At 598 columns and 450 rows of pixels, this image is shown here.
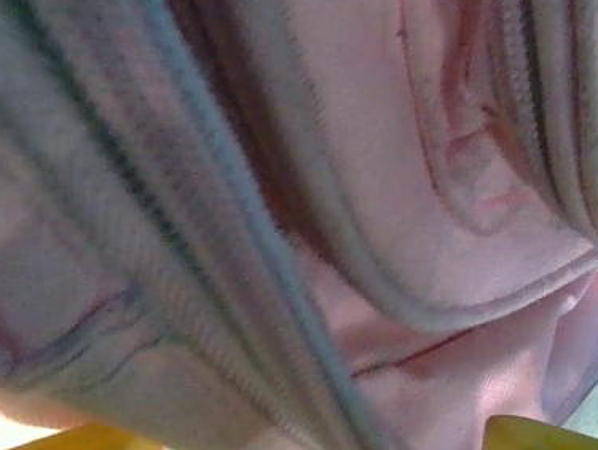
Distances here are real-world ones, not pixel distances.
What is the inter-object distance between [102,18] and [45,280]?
26 mm

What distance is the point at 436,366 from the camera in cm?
12.9

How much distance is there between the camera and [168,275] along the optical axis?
0.214ft

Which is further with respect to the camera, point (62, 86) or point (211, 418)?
point (211, 418)

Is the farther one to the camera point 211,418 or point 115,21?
point 211,418

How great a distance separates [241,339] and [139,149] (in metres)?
0.03

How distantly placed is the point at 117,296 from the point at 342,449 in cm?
4.3

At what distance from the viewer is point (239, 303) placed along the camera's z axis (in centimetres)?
7.0

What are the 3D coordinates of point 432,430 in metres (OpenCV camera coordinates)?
(0.027, 0.042, 0.126)

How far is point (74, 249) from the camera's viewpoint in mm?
61

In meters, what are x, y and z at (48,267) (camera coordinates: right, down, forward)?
(-0.024, 0.004, 0.061)

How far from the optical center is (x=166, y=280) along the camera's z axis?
66 mm

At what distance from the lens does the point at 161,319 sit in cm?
6.9

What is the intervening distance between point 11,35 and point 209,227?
0.03 meters

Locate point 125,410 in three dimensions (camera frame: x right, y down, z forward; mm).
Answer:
(-21, 22, 74)

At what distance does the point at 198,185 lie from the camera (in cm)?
6.0

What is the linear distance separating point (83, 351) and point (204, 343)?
14 millimetres

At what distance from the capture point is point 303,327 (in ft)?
0.24

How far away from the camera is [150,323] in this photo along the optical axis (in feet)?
0.23

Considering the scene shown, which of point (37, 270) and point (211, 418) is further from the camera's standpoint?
point (211, 418)
